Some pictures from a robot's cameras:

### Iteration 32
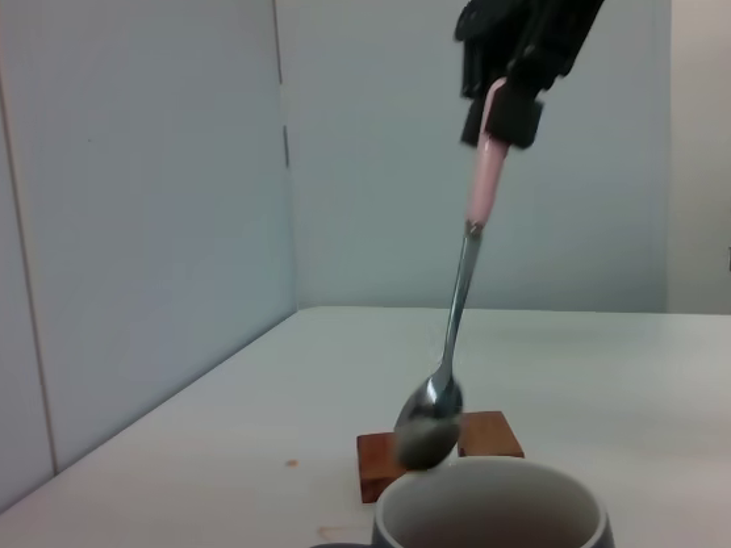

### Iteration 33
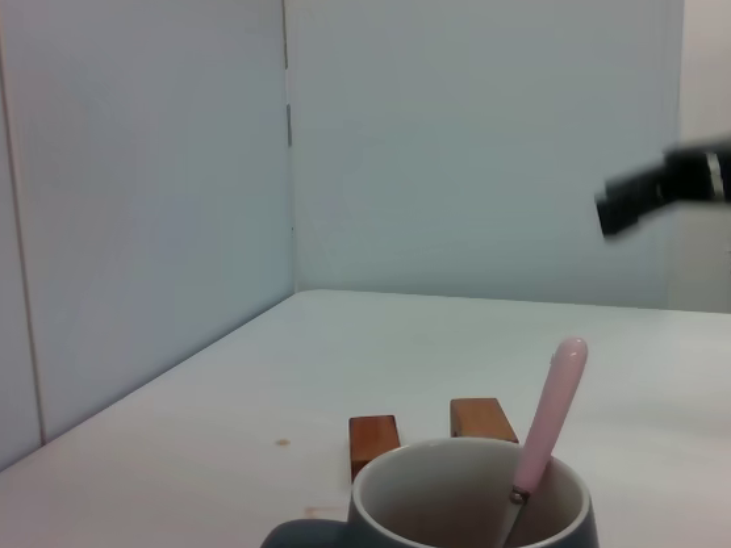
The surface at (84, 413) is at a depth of 63.5 cm.
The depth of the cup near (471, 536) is 31.3 cm.
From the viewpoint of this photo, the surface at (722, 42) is 271.3 cm away.
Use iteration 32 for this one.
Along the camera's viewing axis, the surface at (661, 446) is 56.6 cm out.
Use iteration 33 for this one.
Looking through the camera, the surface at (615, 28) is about 86.4 cm away.
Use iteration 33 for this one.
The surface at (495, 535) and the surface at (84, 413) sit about 41.9 cm from each other.
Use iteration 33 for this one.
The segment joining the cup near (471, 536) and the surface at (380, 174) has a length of 71.4 cm.
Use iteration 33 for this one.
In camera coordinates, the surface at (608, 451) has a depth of 54.4 cm.
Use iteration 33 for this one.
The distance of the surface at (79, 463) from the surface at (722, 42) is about 272.9 cm.
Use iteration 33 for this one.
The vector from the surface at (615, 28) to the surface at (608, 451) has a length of 51.2 cm.
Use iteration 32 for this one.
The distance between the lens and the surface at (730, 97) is 278.5 cm.
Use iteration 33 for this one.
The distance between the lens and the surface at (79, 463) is 56.2 cm.
